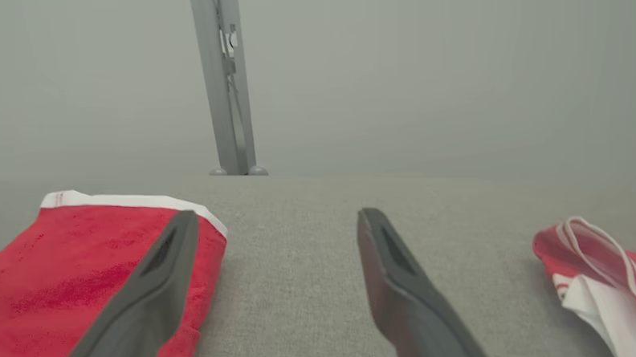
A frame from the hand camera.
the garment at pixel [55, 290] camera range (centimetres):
21
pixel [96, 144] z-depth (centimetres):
75
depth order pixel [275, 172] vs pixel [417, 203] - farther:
pixel [275, 172]
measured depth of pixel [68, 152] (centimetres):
76
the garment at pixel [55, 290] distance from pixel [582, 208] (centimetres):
41
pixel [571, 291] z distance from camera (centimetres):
24
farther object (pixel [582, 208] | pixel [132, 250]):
pixel [582, 208]
